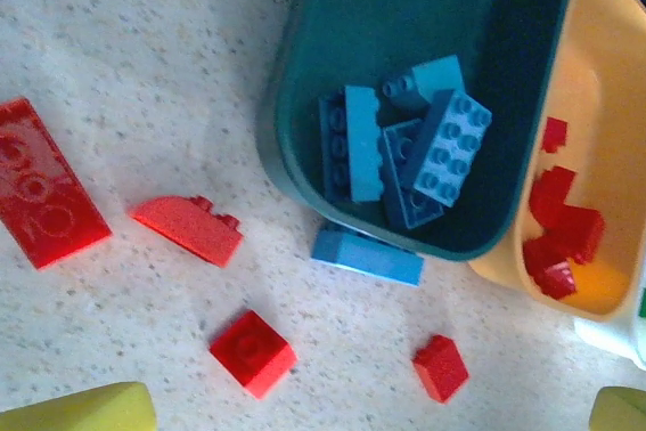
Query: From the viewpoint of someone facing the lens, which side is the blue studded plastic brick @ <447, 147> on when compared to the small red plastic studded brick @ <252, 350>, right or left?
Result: Left.
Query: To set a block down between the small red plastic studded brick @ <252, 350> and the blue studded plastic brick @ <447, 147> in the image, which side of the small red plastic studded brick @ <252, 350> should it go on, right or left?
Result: Right.
